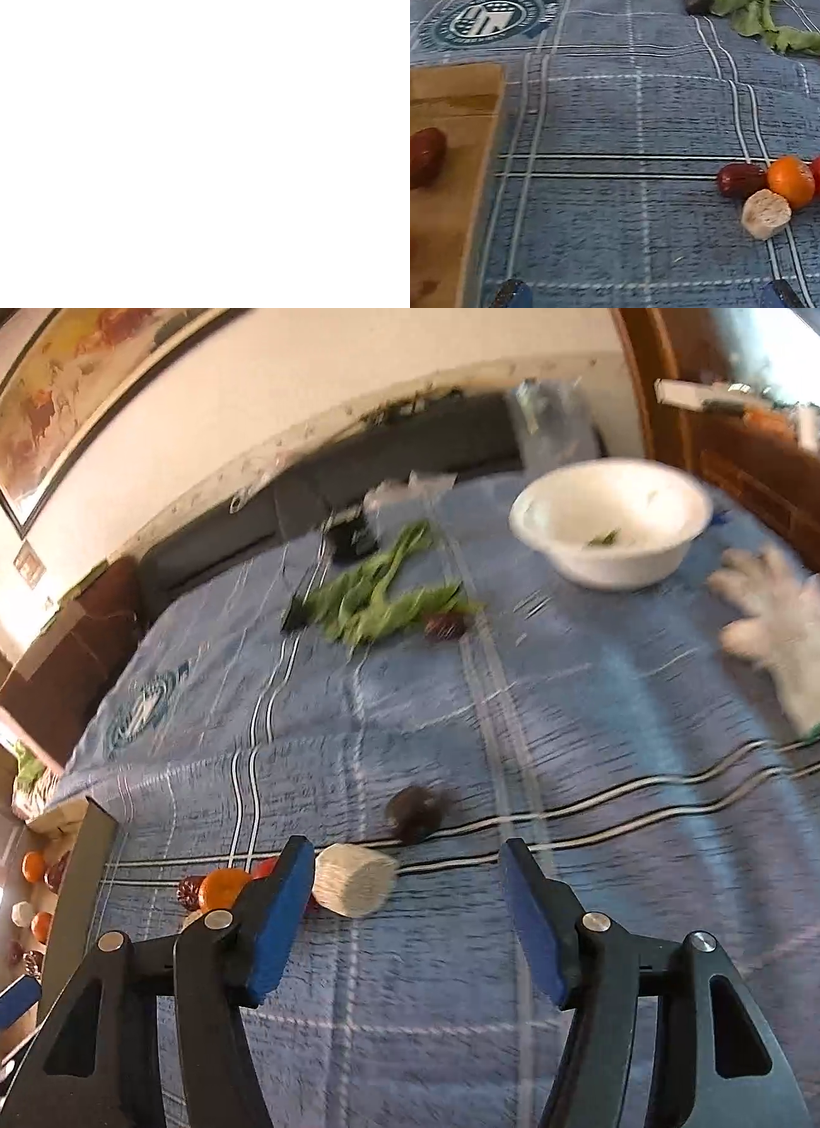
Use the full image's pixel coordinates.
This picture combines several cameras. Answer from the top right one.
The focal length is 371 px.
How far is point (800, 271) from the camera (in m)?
0.193
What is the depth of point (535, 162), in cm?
22.5
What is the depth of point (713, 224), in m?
0.209
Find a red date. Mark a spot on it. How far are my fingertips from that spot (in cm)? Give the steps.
Where the fingertips would meet: pixel (646, 281), depth ≈ 13.1 cm
Red date: pixel (738, 179), depth ≈ 21.2 cm
Forward = object depth - fingertip depth = 21.2 - 13.1 = 8.1 cm
Right of the fingertips ≈ 5.4 cm
Down from the fingertips ≈ -3.8 cm
Distance = √(forward² + right² + down²) = √(8.1² + 5.4² + (-3.8)²) = 10.5 cm
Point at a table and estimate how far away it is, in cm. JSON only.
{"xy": [649, 117], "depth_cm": 26.0}
